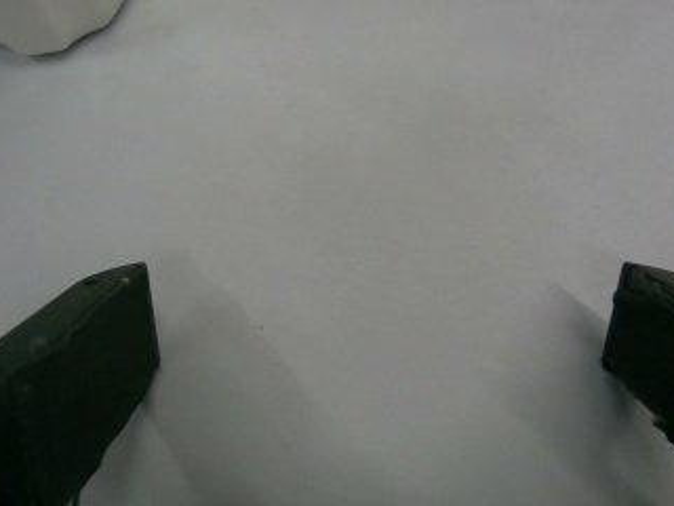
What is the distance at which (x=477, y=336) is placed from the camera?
98mm

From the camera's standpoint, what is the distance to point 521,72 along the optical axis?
0.130 metres

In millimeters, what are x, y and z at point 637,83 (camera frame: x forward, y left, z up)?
(128, -85, 48)

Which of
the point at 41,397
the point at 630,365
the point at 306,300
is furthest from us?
the point at 306,300

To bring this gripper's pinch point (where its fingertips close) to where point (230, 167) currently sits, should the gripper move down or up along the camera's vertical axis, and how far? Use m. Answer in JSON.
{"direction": "up", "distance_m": 0.028}

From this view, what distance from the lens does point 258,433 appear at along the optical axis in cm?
9.0

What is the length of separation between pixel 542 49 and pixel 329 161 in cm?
7.4

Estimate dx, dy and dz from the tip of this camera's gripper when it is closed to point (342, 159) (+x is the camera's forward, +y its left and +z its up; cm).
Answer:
(0.6, 0.8, 3.0)

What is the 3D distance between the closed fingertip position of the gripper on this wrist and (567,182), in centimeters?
5.4

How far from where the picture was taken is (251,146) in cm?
12.0

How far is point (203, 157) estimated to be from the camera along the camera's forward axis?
119 millimetres

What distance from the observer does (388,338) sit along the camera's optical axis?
9.8 centimetres

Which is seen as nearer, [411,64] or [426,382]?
[426,382]

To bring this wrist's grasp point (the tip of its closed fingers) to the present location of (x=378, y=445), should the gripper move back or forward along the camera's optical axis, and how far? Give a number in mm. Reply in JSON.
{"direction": "back", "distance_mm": 24}

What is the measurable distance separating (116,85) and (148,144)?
0.082ft

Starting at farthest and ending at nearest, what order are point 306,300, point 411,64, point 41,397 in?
point 411,64 > point 306,300 > point 41,397

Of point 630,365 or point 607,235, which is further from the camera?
point 607,235

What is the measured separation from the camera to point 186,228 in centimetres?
11.0

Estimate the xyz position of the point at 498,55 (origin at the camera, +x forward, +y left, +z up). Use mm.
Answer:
(133, -47, 58)

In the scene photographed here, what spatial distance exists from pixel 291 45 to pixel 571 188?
8.8 cm

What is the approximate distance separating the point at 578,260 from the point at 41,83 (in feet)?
0.498

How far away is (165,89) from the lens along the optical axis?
0.129 metres

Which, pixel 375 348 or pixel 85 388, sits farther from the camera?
pixel 375 348

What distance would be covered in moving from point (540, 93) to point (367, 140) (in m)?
0.051

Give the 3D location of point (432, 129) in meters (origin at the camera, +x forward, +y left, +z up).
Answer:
(0.122, -0.026, 0.033)

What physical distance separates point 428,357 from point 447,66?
8.5 centimetres

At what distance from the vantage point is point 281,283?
0.339ft
